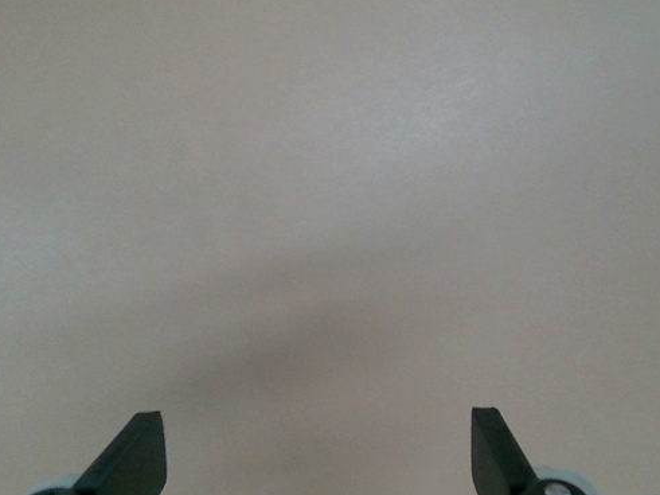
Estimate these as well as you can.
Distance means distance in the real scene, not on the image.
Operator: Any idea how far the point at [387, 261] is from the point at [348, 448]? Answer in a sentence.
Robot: Measured in 3D, the distance from the point at [387, 261] to the point at [348, 448] is 23.0 cm.
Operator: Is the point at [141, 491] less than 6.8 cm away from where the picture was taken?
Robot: No
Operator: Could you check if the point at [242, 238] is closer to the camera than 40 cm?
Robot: No
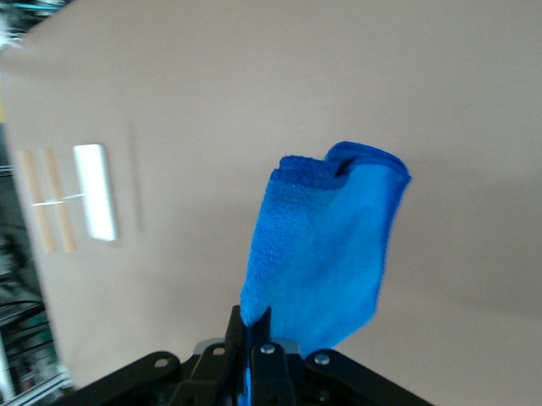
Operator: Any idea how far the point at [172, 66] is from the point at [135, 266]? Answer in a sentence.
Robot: Measured in 3D, the distance from the point at [172, 66] to the point at [135, 266] is 46.5 cm.
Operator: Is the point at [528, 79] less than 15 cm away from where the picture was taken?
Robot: No
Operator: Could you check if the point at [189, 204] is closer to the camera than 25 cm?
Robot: No
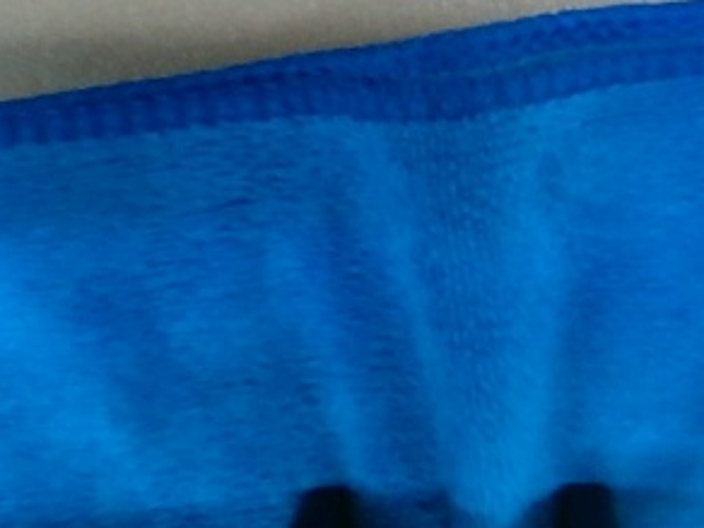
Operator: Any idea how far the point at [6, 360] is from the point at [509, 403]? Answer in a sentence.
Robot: Measured in 3D, the distance from the point at [6, 360] to the point at [509, 403] is 7.2 cm.
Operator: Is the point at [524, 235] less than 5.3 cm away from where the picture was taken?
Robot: No
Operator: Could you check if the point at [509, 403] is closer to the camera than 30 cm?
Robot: Yes
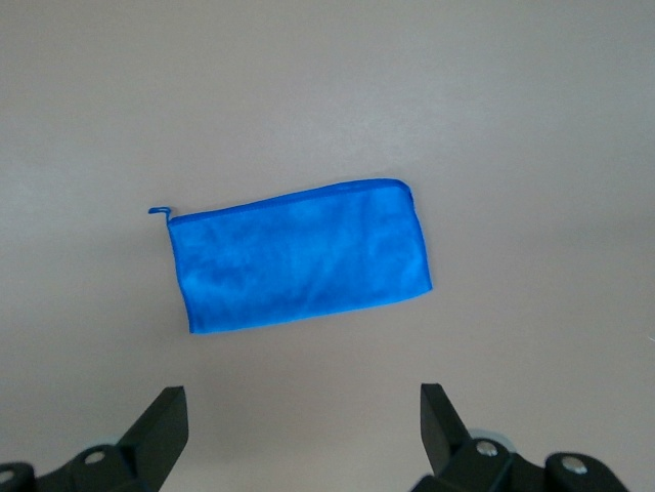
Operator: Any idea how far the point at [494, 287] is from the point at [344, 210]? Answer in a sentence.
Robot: Measured in 3D, the distance from the point at [494, 287] to the point at [344, 210] is 20.8 cm.
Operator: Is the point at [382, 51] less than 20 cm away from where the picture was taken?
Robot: No
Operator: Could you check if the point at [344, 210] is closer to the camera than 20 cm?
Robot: No
